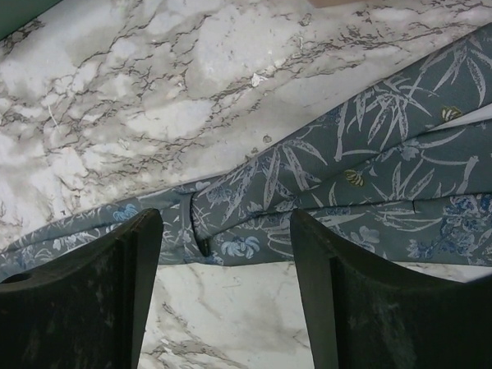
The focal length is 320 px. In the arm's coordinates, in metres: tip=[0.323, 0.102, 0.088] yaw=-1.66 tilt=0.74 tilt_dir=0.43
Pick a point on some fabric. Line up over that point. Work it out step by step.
Fabric: at (404, 190)
Going straight down, the gripper lands at: (267, 183)
Error right in the picture ~ 0.077 m
Error up in the picture ~ 0.001 m
Picture right, in the arm's axes = (cos(yaw), sin(yaw)) = (cos(-1.66), sin(-1.66)) = (-0.089, -0.996)
Picture up, in the arm's axes = (-sin(yaw), cos(yaw)) = (0.996, -0.089)
Move = error right * picture right + error up * picture up = 0.077 * (-0.089, -0.996) + 0.001 * (0.996, -0.089) = (-0.006, -0.077) m
New position = tip + move = (0.323, 0.102) + (-0.006, -0.077) = (0.317, 0.025) m
Distance to move = sqrt((-0.006)**2 + (-0.077)**2) = 0.077 m
Already lined up (within 0.02 m)? 0.077 >= 0.02, so no
